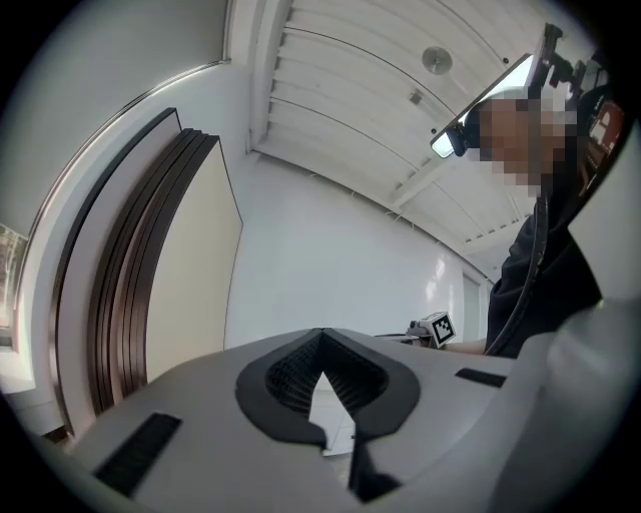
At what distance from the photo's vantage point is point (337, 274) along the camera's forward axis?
61.39 inches

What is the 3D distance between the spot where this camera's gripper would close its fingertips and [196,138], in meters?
0.963

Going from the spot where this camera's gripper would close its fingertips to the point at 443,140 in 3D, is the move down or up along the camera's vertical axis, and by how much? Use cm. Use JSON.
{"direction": "up", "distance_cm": 98.8}

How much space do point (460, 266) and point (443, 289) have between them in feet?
3.382

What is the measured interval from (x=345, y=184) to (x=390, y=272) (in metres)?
1.249

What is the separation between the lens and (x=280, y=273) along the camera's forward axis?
138.1 cm

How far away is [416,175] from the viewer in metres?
1.527

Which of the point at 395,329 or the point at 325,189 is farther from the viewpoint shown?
the point at 325,189

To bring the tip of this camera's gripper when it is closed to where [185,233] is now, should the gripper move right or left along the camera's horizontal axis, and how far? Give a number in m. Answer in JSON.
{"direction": "left", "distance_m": 0.552}

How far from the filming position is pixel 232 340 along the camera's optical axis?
1.067 meters

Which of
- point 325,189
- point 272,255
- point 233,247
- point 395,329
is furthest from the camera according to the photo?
point 325,189

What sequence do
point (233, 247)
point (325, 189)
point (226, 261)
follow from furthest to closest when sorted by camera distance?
point (325, 189)
point (233, 247)
point (226, 261)

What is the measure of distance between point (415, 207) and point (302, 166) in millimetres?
1753

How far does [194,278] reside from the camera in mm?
608

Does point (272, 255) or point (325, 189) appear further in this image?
point (325, 189)

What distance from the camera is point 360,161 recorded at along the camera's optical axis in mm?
1667

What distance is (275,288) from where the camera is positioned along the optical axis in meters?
1.326

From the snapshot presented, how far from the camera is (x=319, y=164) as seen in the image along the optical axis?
172.7cm

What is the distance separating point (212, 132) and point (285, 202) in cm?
97.7

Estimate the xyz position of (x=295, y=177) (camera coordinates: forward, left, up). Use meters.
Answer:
(1.779, 0.296, 0.986)

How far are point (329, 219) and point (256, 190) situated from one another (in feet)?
2.906

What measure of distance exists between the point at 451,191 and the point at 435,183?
286 millimetres

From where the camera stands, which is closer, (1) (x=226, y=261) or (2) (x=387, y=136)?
(1) (x=226, y=261)

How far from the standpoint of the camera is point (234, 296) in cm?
118.2

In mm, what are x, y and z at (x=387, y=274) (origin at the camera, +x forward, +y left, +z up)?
(1771, -832, -223)

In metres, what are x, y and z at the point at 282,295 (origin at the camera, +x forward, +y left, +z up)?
(1.327, 0.330, -0.354)

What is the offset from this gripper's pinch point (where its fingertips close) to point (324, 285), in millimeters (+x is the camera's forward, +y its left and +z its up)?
(1371, -37, -235)
